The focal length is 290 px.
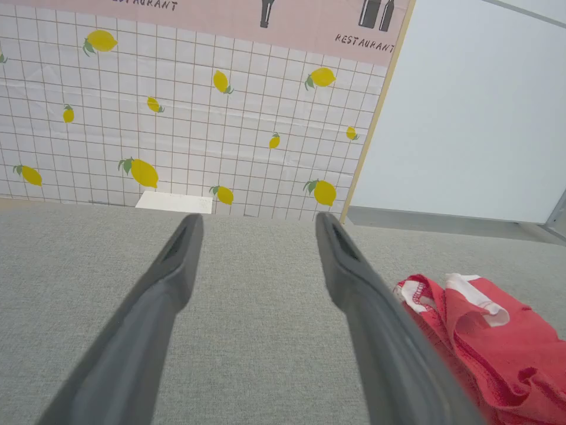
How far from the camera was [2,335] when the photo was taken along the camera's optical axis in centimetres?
20.3

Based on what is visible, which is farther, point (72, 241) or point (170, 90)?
point (170, 90)

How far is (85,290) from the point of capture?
0.847ft

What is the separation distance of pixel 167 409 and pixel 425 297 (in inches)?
9.32

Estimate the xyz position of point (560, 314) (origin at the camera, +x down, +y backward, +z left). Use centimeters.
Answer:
(12.3, -38.0, -33.4)

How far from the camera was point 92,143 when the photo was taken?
0.790 m

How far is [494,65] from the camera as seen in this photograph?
107.8 cm

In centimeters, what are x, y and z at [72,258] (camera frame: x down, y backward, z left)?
(5.1, -29.1, 23.1)

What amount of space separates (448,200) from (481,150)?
235mm

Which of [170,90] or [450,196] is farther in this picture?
[450,196]

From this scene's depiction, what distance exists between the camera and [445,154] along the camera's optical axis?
4.017ft

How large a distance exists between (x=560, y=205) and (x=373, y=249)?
154.0 cm

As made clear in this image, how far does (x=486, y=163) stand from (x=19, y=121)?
168.6cm

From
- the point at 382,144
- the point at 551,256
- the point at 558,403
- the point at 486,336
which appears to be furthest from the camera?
the point at 382,144

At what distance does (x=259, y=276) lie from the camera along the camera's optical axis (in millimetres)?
326

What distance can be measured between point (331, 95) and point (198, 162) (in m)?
0.444

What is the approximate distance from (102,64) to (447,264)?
2.903ft

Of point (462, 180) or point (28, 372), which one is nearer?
point (28, 372)

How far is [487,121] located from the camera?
46.66 inches

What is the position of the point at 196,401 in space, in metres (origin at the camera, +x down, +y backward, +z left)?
(0.133, -0.200, 0.061)

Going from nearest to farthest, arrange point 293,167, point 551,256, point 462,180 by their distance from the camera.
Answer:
point 551,256 < point 293,167 < point 462,180

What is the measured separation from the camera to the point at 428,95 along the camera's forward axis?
1088 millimetres

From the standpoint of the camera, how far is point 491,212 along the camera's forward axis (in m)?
1.425
